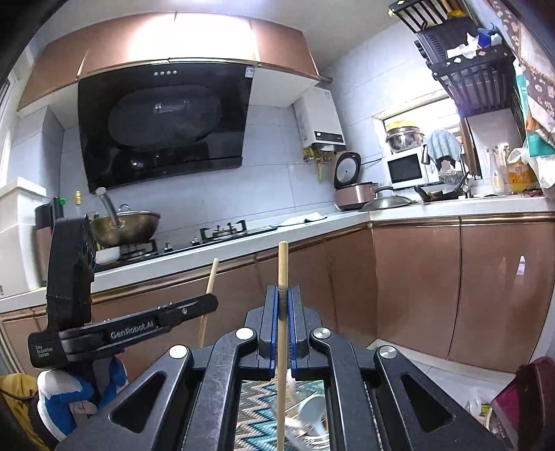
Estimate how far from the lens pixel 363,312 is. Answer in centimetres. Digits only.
94.3
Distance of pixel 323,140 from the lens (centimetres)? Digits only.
137.0
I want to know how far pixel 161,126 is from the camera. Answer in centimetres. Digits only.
73.4
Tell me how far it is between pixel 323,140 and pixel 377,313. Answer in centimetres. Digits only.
115.4
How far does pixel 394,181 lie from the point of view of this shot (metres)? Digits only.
1.294
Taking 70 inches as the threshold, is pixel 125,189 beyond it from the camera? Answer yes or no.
No.
